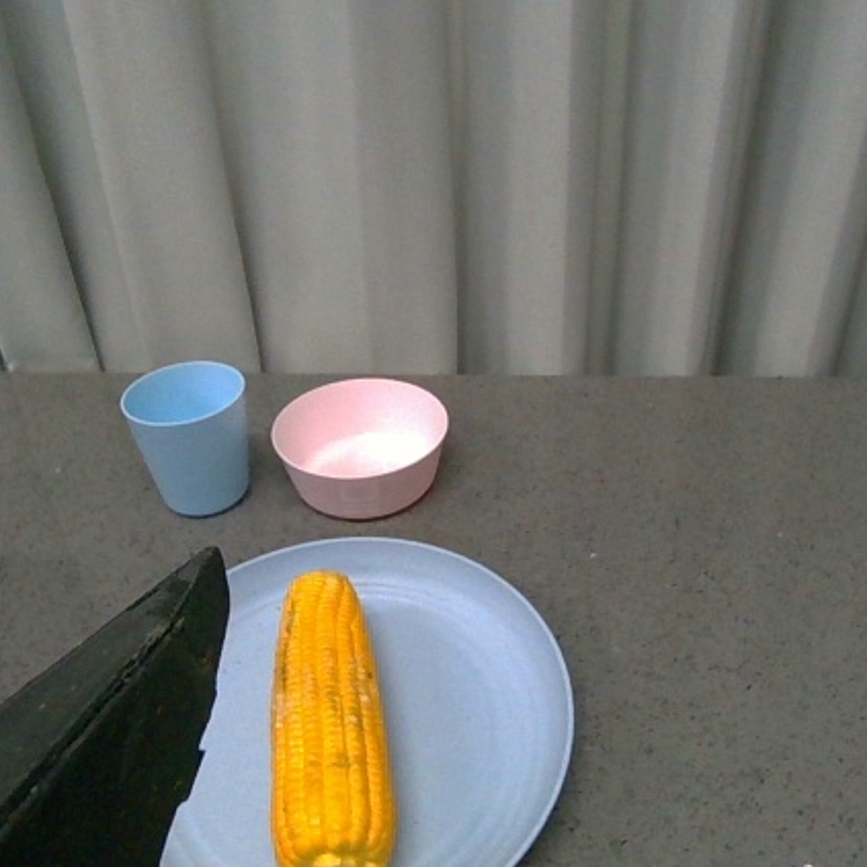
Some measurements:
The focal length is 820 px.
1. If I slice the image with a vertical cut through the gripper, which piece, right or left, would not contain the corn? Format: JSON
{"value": "right"}
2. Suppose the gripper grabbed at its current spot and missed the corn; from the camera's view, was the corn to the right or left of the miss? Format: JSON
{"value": "left"}
